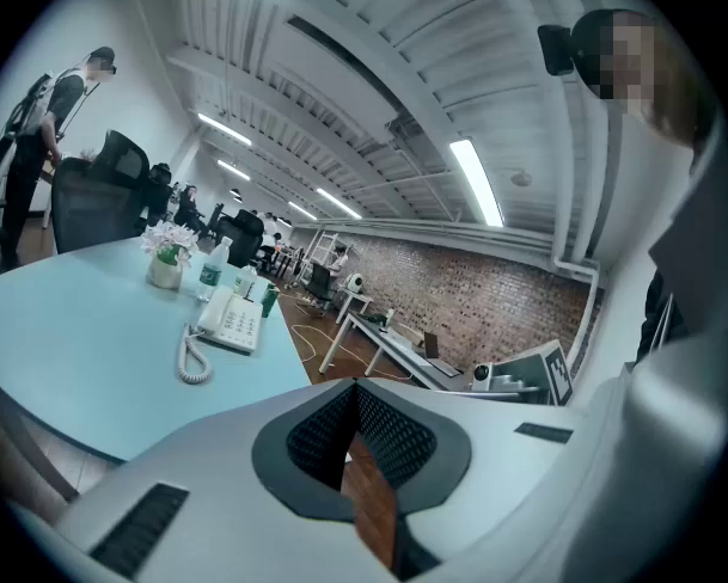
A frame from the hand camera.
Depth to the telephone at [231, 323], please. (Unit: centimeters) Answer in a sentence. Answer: Seen from the camera, the telephone at [231, 323] lies at a depth of 42.0 centimeters.
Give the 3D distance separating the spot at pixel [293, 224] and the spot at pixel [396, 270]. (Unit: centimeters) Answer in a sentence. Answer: The 3D distance between the spot at pixel [293, 224] and the spot at pixel [396, 270] comes to 357.3 centimeters.
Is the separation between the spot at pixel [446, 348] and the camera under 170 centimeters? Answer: no
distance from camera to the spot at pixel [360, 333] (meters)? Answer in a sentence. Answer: The spot at pixel [360, 333] appears at a camera distance of 3.771 meters.
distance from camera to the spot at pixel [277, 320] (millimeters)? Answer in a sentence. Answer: From the lens, the spot at pixel [277, 320] is about 692 millimeters away.
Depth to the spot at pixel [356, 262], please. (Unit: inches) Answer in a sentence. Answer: In this image, the depth of the spot at pixel [356, 262] is roughly 183.3 inches.
